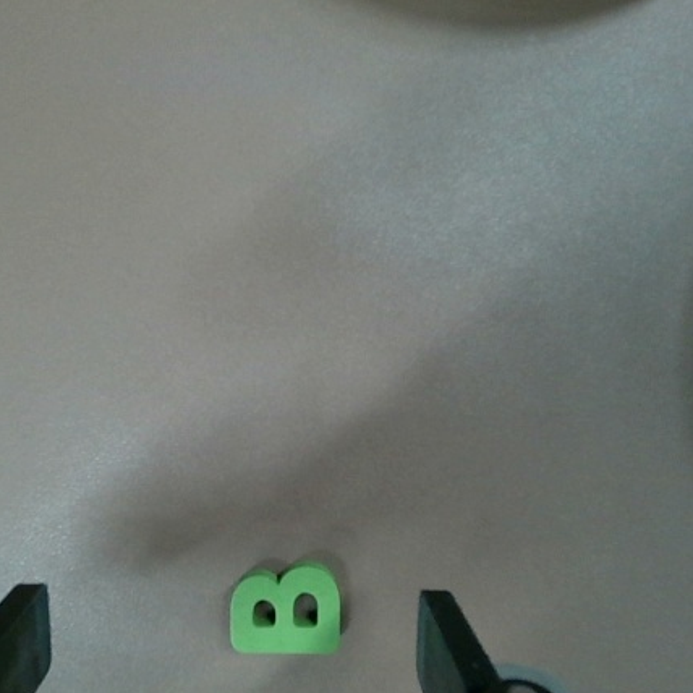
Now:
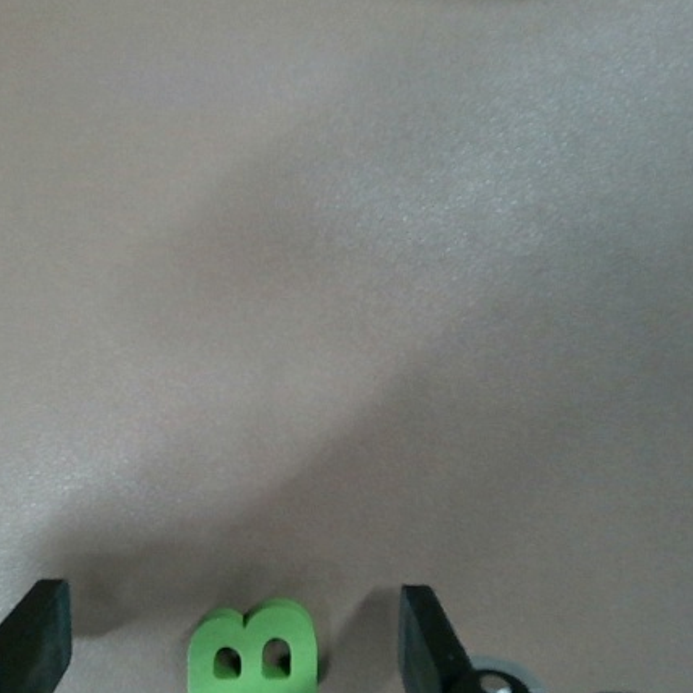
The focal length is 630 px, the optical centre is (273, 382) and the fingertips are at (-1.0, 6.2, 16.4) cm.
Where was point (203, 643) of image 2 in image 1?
[243, 597]
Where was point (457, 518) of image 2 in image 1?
[461, 494]
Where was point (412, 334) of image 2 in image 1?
[421, 335]
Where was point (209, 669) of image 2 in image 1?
[248, 619]
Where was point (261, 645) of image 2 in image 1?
[292, 598]
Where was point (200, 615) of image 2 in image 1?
[240, 573]
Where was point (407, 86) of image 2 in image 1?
[416, 122]
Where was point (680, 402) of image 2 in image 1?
[655, 394]
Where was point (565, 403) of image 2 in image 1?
[554, 395]
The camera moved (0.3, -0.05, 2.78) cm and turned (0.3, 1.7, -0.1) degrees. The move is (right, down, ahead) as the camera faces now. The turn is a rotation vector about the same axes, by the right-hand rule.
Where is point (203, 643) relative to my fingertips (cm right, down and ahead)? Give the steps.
Match in image 1: (243, 597)
Lens distortion: small
Corrected for the turn = (243, 597) rotated by (-0.3, -1.7, 0.1) degrees = (224, 601)
Disparity in y = 601 - 643 = -42 px
Pixels from centre = 601 - 382 = 219 px
Depth = (focal length * move down - pixels from centre * move ahead) / disparity = (630 * (-0.05) - 219 * 2.78) / (-42) = (-31.5 - 608.82) / (-42) = -640.32 / (-42) = 15.2 cm
Right of the camera = (x - centre x) * depth / focal length = (203 - 273) * 15.2 / 630 = -1.7 cm
Down from the camera = (y - centre y) * depth / focal length = (643 - 382) * 15.2 / 630 = 6.3 cm
Offset = (right, down, depth) - fingertips = (-1.7, 6.3, 15.2) - (-1.0, 6.2, 16.4) = (-0.7, 0.1, -1.2) cm
Between the fingers? yes
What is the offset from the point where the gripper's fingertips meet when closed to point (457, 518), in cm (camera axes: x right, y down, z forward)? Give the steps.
Match in image 1: (461, 494)
Lens distortion: small
Corrected for the turn = (461, 494) rotated by (-0.3, -1.7, 0.1) degrees = (441, 497)
Disparity in y = 497 - 518 = -21 px
Pixels from centre = 497 - 382 = 115 px
Depth = (focal length * move down - pixels from centre * move ahead) / disparity = (630 * (-0.05) - 115 * 2.78) / (-21) = (-31.5 - 319.7) / (-21) = -351.2 / (-21) = 16.7 cm
Right of the camera = (x - centre x) * depth / focal length = (457 - 273) * 16.7 / 630 = 4.9 cm
Down from the camera = (y - centre y) * depth / focal length = (518 - 382) * 16.7 / 630 = 3.6 cm
Offset = (right, down, depth) - fingertips = (4.9, 3.6, 16.7) - (-1.0, 6.2, 16.4) = (5.9, -2.6, 0.3) cm
Between the fingers? no
